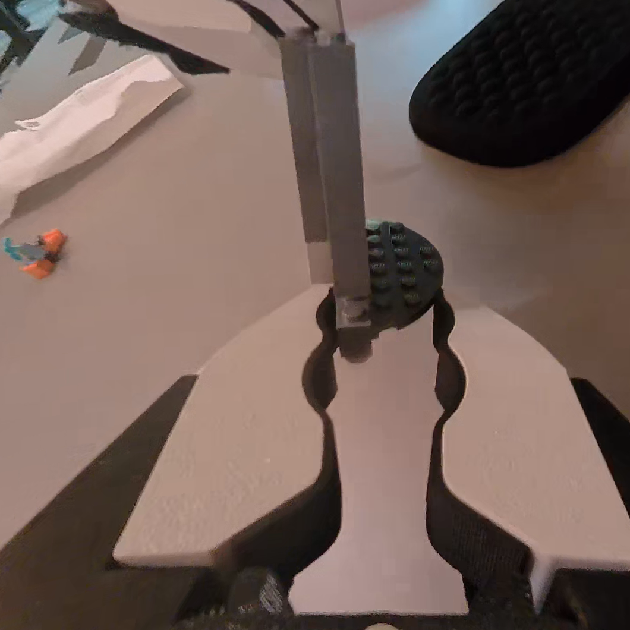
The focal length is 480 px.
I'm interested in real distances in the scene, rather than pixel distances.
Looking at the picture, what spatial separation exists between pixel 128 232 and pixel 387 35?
27.3 centimetres

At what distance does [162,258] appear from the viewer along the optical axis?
0.369 metres

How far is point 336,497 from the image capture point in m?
0.078

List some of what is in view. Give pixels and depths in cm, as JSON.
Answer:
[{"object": "round studded plate", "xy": [405, 271], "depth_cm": 12.9}, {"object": "creased paper bag", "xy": [66, 138], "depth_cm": 49.8}, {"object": "flat grey brick assembly", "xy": [325, 176], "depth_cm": 9.1}, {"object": "oval cushion", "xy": [553, 65], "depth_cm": 26.8}, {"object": "pale matte worktop", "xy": [189, 311], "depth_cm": 32.2}]

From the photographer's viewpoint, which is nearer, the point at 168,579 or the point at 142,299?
the point at 168,579

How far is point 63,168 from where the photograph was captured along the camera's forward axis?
1.646 ft

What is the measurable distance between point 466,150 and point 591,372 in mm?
158

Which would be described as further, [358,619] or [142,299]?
[142,299]

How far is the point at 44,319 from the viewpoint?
39.0 centimetres

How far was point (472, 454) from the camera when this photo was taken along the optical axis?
0.241ft

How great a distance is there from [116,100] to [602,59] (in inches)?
16.79

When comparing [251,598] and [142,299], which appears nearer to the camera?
[251,598]

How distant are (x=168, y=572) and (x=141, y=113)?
517 mm

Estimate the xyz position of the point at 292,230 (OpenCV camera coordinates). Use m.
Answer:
(-0.010, -0.054, 0.322)

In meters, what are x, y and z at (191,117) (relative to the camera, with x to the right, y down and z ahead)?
(-0.108, -0.185, 0.482)

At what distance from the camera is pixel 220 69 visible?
0.159 m

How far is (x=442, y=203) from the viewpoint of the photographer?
0.904 feet

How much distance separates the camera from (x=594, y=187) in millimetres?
233
